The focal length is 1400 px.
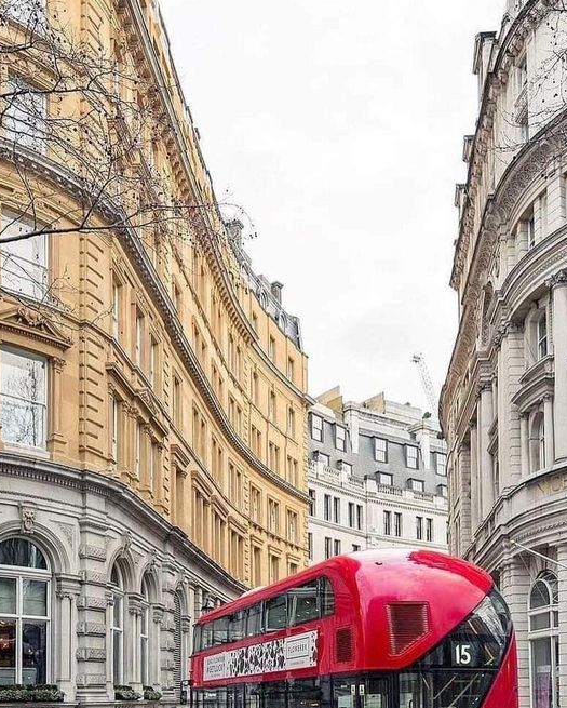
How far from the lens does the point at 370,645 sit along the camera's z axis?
17978 millimetres

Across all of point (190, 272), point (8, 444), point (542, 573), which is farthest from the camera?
point (190, 272)

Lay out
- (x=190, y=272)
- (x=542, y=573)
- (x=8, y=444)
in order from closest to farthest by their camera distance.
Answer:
(x=8, y=444) < (x=542, y=573) < (x=190, y=272)

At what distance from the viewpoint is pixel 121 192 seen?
16.8 m

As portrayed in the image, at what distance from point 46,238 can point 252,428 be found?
39839 mm

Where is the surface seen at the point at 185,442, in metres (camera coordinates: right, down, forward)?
(-3.40, 3.06, 48.48)

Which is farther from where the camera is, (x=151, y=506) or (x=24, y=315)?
(x=151, y=506)

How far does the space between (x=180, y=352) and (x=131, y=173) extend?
92.5ft

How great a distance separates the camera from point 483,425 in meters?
49.6

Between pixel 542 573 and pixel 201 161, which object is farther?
pixel 201 161

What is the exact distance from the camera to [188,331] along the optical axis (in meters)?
51.1

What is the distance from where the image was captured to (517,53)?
41.9 m

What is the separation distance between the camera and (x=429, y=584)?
18.2 metres

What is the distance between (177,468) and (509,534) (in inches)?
491

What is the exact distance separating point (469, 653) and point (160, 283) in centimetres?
2541

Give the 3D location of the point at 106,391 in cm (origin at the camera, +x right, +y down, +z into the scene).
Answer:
(-436, 93, 3456)

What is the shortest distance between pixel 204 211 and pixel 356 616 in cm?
563

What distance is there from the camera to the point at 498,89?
44.8m

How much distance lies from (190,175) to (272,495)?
30.7 meters

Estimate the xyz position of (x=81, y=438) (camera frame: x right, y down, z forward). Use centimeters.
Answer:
(-471, 196, 3274)

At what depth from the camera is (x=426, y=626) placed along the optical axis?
18014 millimetres

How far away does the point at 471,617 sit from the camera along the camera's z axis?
59.9ft

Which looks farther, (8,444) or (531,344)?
(531,344)
